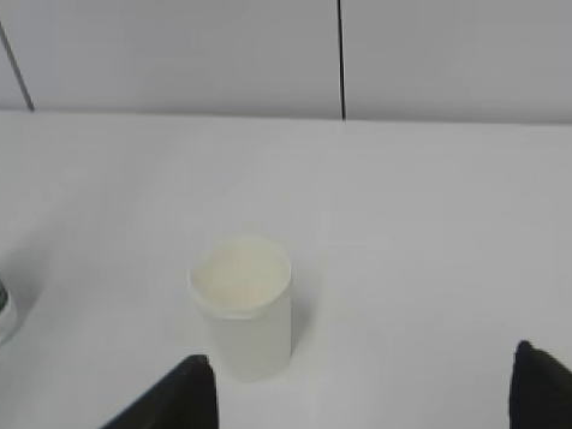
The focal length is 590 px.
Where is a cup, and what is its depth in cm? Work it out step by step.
Pixel: (239, 285)
Endpoints: (224, 242), (282, 368)
Size in the image = √((282 − 224)² + (368 − 242)²) = 139 px
Actual size ≈ 10.4 cm
Depth = focal length × actual size / size in the image = 590 × 10.4 / 139 = 44.1 cm
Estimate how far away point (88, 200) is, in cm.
60.4
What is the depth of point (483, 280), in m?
0.519
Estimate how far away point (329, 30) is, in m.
0.642
